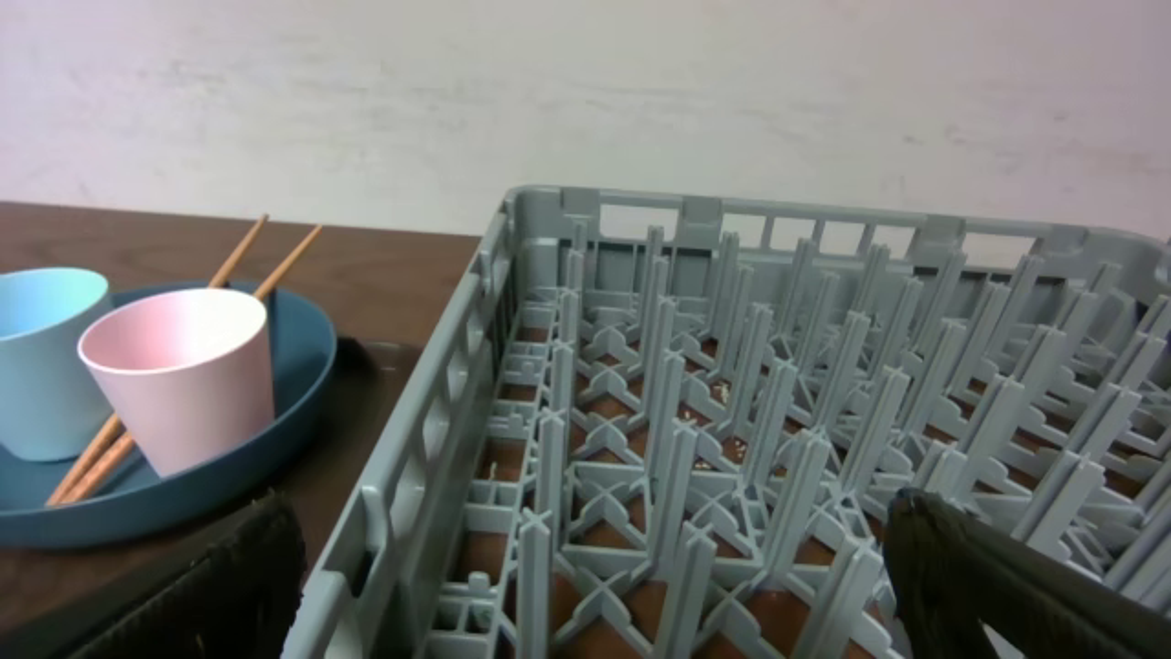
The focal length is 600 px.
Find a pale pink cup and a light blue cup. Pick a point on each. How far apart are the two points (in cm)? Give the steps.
Pale pink cup: at (172, 350), depth ≈ 30.2 cm
Light blue cup: at (55, 299), depth ≈ 31.3 cm
Difference in the image plane ≈ 7.5 cm
Depth difference = 31.3 − 30.2 = 1.1 cm
Straight-line distance = √(difference in the image plane² + depth difference²) = √(7.5² + 1.1²) = 7.6 cm
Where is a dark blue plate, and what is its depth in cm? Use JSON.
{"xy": [139, 504], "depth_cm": 24.9}
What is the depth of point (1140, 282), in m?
0.442
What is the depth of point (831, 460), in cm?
33.5
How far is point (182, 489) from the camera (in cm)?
25.8
